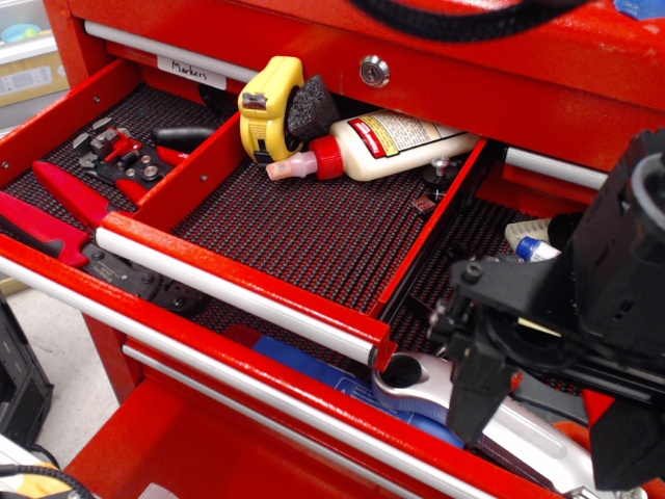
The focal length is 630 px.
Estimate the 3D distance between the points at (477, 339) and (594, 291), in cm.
3.5
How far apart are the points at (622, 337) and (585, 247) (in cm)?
3.1
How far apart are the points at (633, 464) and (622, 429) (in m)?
0.015
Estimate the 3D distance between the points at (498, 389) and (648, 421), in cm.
5.1
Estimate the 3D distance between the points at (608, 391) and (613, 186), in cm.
6.3
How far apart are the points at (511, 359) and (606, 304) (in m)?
0.034
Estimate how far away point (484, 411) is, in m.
0.200
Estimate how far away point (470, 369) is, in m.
0.188
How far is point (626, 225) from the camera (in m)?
0.165
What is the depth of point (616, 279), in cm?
16.0
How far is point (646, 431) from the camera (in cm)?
19.8
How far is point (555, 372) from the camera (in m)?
0.194
